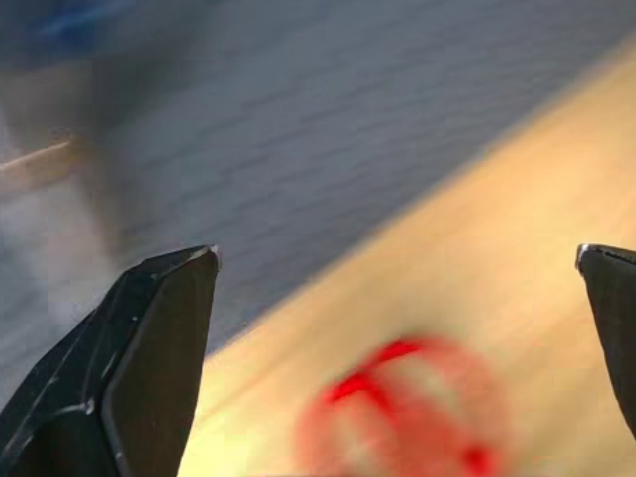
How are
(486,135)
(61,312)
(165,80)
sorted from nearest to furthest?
1. (165,80)
2. (61,312)
3. (486,135)

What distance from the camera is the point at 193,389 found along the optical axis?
0.297 ft

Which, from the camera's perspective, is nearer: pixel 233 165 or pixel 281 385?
pixel 233 165

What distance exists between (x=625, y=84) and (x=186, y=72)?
12.40 inches

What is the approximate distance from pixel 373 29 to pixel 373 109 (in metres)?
0.044

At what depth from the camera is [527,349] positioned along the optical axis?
271 millimetres

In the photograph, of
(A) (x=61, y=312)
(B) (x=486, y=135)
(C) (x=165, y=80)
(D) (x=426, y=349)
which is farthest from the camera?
(B) (x=486, y=135)

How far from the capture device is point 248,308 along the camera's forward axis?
0.320 m

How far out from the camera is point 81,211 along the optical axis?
224mm

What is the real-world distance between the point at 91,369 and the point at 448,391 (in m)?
0.231

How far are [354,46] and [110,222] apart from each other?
5.25 inches

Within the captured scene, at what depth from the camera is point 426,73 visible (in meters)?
0.285

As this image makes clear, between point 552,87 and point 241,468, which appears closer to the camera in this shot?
point 241,468

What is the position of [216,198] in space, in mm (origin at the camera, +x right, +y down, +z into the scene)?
(-47, -19, 258)

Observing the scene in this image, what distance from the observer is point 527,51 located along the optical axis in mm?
324

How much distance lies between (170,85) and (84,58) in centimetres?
3.2

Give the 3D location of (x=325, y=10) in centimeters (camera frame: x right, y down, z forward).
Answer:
(0.3, -9.8, 22.8)

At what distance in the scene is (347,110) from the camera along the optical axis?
27.0 centimetres

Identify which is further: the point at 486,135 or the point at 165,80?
the point at 486,135

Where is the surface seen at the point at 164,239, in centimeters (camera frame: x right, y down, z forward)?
(-7.0, 0.1, 25.6)

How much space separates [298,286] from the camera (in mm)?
332

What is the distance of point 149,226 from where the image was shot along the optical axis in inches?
9.68

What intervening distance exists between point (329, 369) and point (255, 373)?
0.042 metres
